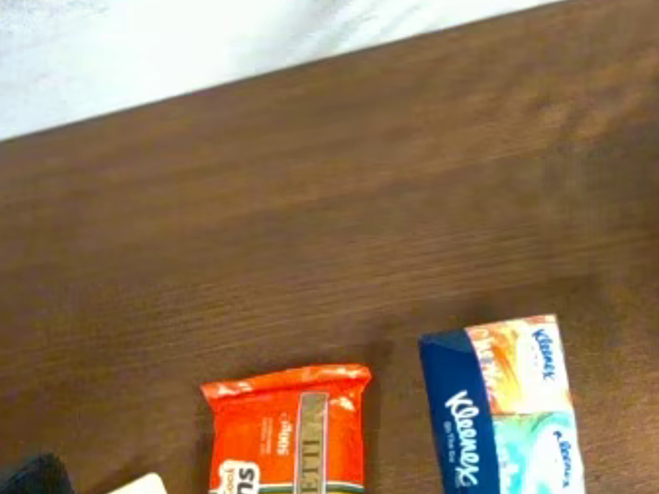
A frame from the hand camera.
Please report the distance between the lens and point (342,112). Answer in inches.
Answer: 20.2 inches.
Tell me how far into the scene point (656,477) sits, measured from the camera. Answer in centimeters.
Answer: 31.0 centimeters.
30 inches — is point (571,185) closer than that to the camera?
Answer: Yep.
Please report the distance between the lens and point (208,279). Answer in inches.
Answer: 18.5 inches.
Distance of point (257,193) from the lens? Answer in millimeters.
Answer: 497 millimeters.
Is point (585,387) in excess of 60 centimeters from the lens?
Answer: Nope.
